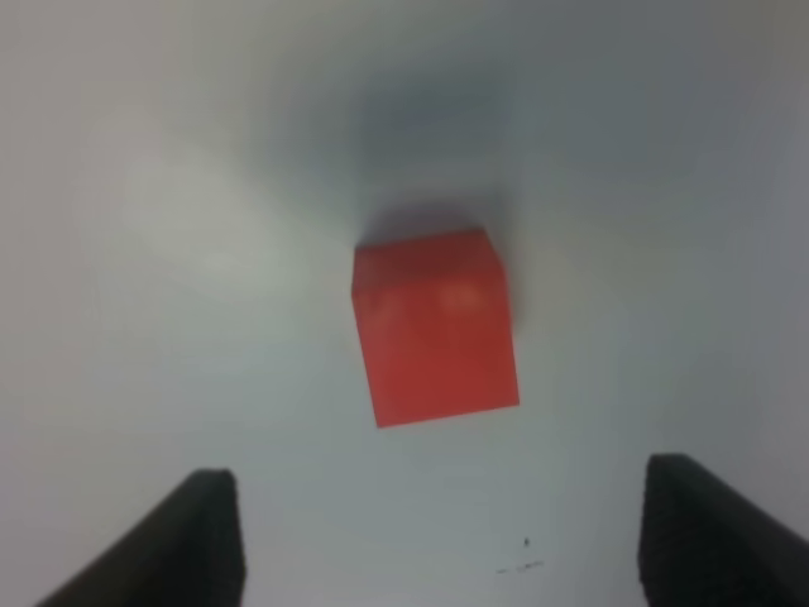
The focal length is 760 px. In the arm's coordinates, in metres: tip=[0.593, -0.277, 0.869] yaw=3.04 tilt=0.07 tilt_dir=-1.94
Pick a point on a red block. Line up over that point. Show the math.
Red block: pixel (431, 296)
Spot straight below the gripper: (413, 330)
Offset right in the picture: about 0.005 m
Offset up in the picture: about 0.009 m
Picture right, in the arm's axes = (cos(yaw), sin(yaw)) = (cos(3.04), sin(3.04)) = (-0.995, 0.101)
Picture up, in the arm's axes = (-sin(yaw), cos(yaw)) = (-0.101, -0.995)
Move = offset right * picture right + offset up * picture up = 0.005 * (-0.995, 0.101) + 0.009 * (-0.101, -0.995) = (-0.006, -0.008) m
Target = tip + move = (0.593, -0.277) + (-0.006, -0.008) = (0.587, -0.285) m
Distance to move = sqrt((-0.006)^2 + (-0.008)^2) = 0.010 m
Lined up to begin with (within 0.02 m)? 0.010 < 0.02, so yes
